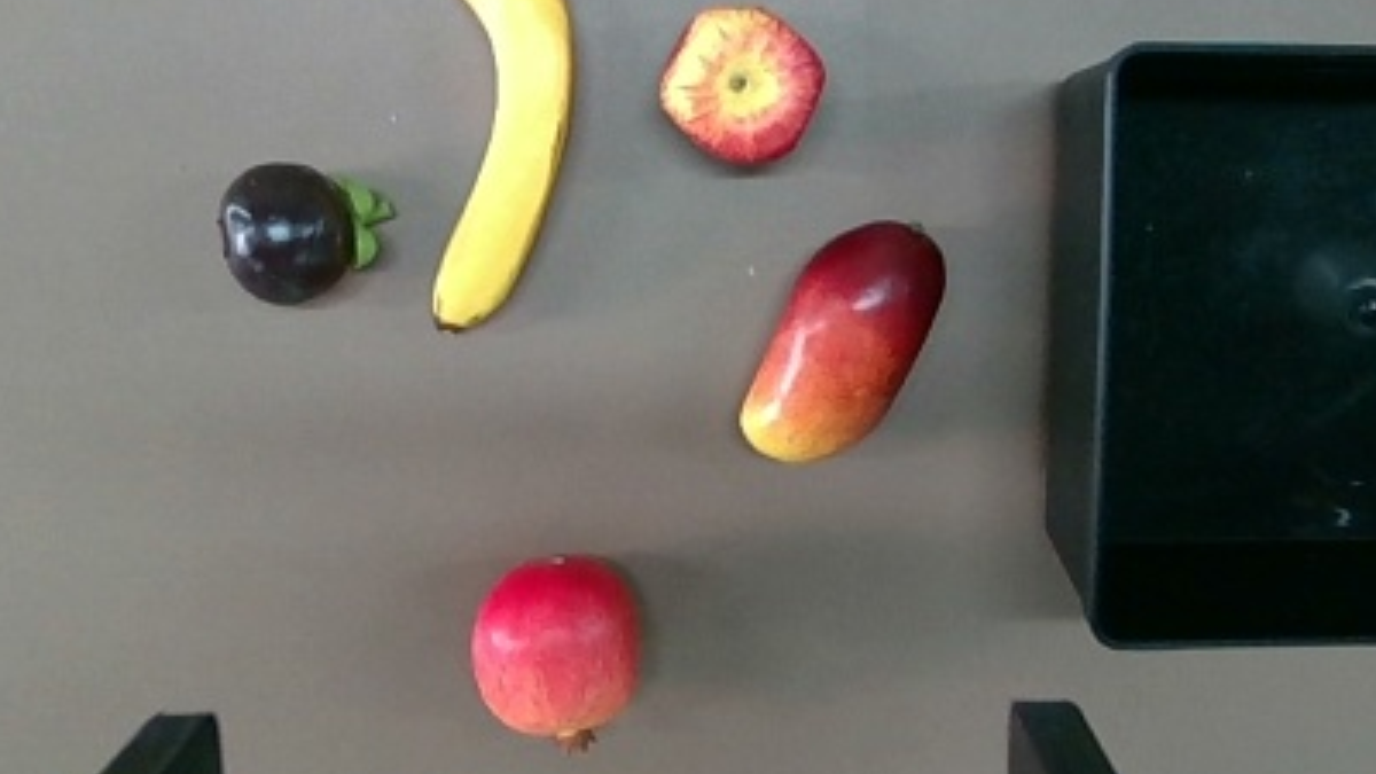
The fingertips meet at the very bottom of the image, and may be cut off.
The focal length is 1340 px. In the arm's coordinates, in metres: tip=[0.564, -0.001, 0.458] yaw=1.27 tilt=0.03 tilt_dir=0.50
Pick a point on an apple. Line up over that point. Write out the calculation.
Apple: at (741, 84)
Where the gripper would land: (664, 258)
Offset right in the image ≈ 0.035 m
Offset up in the image ≈ 0.080 m
Image right, in the arm's axes = (cos(yaw), sin(yaw)) = (cos(1.27), sin(1.27)) = (0.296, 0.955)
Image up, in the arm's axes = (-sin(yaw), cos(yaw)) = (-0.955, 0.296)
Move = offset right * image right + offset up * image up = 0.035 * (0.296, 0.955) + 0.080 * (-0.955, 0.296) = (-0.066, 0.057) m
Goal = tip + move = (0.564, -0.001) + (-0.066, 0.057) = (0.498, 0.056) m
Distance to move = sqrt((-0.066)^2 + 0.057^2) = 0.087 m
Lined up to begin with (within 0.02 m)? 0.087 >= 0.02, so no
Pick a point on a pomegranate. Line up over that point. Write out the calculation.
Pomegranate: at (555, 634)
Where the gripper would land: (664, 258)
Offset right in the image ≈ -0.050 m
Offset up in the image ≈ -0.158 m
Image right, in the arm's axes = (cos(yaw), sin(yaw)) = (cos(1.27), sin(1.27)) = (0.296, 0.955)
Image up, in the arm's axes = (-sin(yaw), cos(yaw)) = (-0.955, 0.296)
Move = offset right * image right + offset up * image up = -0.050 * (0.296, 0.955) + (-0.158) * (-0.955, 0.296) = (0.136, -0.095) m
Goal = tip + move = (0.564, -0.001) + (0.136, -0.095) = (0.700, -0.096) m
Distance to move = sqrt(0.136^2 + (-0.095)^2) = 0.166 m
Lined up to begin with (within 0.02 m)? 0.166 >= 0.02, so no
